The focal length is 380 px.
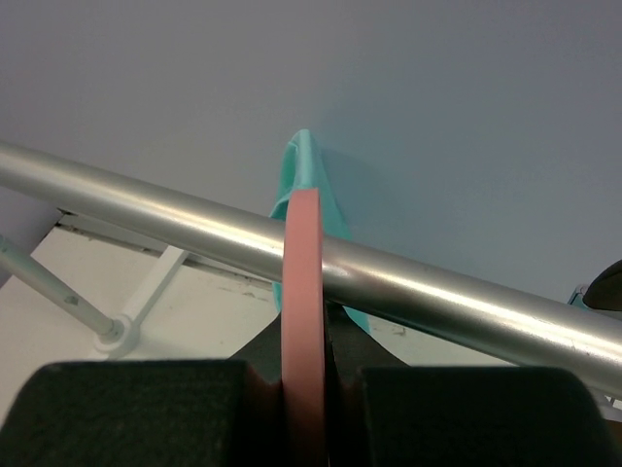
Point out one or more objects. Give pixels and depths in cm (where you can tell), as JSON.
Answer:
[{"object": "hanger", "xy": [302, 272]}, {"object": "rail", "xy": [194, 219], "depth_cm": 13.7}]

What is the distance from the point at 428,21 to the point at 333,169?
168 mm

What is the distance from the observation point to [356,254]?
12.2 centimetres

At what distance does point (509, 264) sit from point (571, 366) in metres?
0.334

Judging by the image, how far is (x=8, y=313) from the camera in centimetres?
61.4

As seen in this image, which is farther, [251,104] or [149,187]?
[251,104]

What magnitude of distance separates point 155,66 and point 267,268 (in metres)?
0.318

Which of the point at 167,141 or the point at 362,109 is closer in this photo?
the point at 362,109

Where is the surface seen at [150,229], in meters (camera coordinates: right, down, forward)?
(-0.063, -0.004, 0.143)

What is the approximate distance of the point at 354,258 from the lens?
0.120 meters

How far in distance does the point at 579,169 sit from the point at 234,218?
0.927 feet

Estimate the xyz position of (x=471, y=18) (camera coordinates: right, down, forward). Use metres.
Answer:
(0.096, -0.138, 0.236)

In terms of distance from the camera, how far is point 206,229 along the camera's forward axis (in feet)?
0.445

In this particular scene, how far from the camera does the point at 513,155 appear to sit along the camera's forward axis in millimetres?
302

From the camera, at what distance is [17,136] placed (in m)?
0.569

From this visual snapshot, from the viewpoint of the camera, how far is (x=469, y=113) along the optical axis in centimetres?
28.6

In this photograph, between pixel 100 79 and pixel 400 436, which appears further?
pixel 100 79

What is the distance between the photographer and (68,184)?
15.4cm
